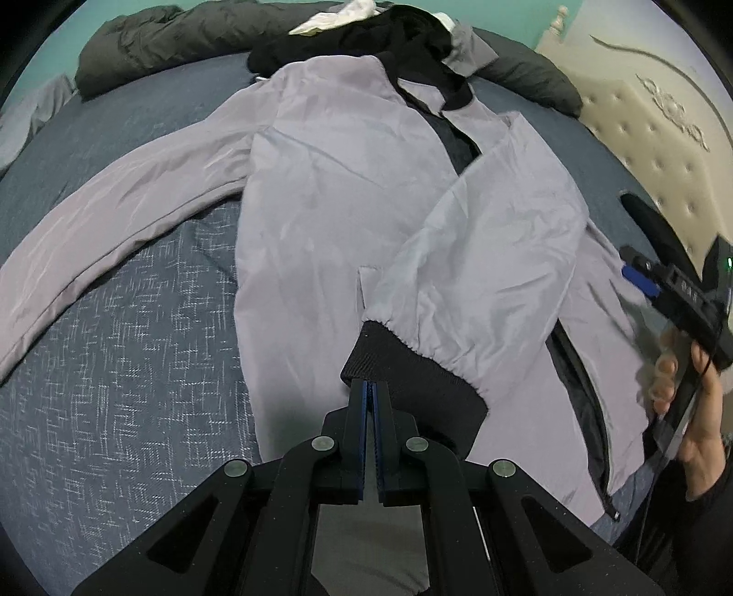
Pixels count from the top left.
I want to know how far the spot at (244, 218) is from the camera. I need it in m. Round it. 0.18 metres.
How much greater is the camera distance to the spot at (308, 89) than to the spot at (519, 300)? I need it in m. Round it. 0.05 metres.
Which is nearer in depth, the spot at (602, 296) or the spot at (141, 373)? The spot at (141, 373).
